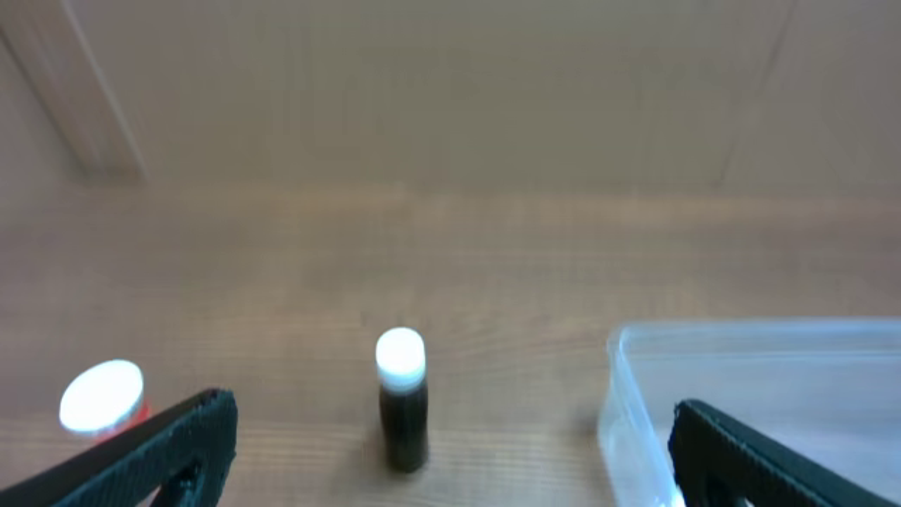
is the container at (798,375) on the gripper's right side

Yes.

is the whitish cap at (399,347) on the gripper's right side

No.

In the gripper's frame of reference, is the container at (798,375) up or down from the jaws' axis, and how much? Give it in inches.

Shift 6.4 inches down.

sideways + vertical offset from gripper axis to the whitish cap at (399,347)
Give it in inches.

You'd move 1.3 inches left and 4.0 inches down.

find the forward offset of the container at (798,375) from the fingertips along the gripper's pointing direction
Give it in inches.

Around 7.9 inches to go.

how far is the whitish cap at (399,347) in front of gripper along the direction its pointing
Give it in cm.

Approx. 15.6 centimeters.

